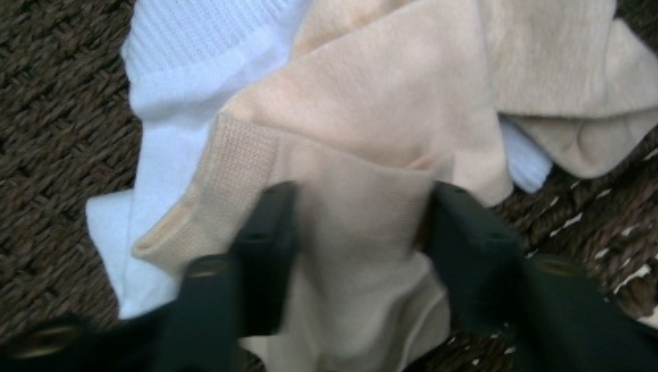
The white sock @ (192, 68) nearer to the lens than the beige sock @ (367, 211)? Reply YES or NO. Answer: NO
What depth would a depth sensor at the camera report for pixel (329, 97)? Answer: approximately 0.111 m
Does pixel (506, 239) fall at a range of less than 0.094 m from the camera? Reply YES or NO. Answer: YES
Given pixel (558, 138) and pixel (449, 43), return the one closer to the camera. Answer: pixel (449, 43)
